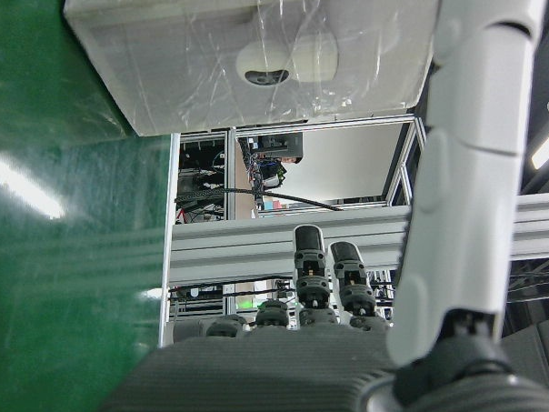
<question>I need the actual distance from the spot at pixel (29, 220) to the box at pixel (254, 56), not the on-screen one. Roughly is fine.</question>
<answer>about 122 mm</answer>
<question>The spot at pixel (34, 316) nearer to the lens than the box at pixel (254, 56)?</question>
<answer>yes</answer>
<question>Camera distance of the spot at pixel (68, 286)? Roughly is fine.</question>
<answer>about 167 mm</answer>
